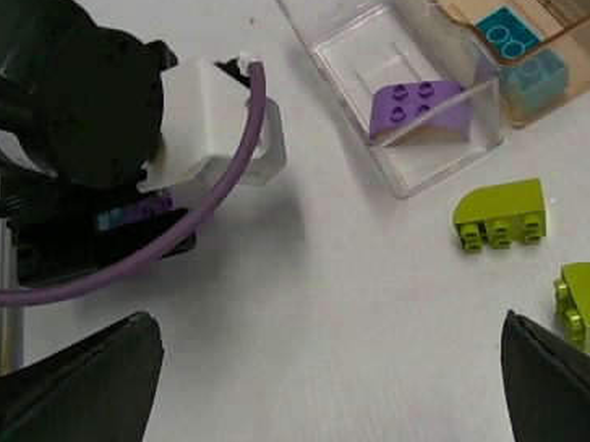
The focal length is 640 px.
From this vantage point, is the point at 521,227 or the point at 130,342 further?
the point at 521,227

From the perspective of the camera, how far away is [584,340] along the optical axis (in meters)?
0.28

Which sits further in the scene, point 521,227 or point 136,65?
point 521,227

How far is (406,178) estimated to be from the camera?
1.266 ft

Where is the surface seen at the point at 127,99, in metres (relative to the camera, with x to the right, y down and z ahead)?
(-0.060, -0.044, 0.239)

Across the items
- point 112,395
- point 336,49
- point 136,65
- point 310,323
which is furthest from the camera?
point 336,49

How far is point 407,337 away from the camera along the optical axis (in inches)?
13.39

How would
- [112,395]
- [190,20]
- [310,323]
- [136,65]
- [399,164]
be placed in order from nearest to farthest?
[112,395]
[136,65]
[310,323]
[399,164]
[190,20]

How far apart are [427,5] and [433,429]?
0.25m

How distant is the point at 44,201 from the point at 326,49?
22.7 cm

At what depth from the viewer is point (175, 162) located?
268mm

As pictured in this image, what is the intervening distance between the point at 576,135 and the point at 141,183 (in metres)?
0.24

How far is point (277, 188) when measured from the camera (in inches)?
16.57

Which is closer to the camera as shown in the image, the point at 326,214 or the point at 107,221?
the point at 107,221

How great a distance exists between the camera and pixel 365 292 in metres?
0.36

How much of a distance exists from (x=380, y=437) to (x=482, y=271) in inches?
4.16

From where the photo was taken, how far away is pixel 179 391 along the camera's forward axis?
378mm

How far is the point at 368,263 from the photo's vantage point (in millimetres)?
370

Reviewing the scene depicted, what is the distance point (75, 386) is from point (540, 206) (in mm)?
264

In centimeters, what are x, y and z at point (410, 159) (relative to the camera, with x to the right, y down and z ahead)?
(7.2, -3.8, 39.2)

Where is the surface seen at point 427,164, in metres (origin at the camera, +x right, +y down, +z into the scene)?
(0.081, -0.034, 0.386)

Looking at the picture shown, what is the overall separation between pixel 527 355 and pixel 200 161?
17.1cm

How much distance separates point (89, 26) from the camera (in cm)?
22.0
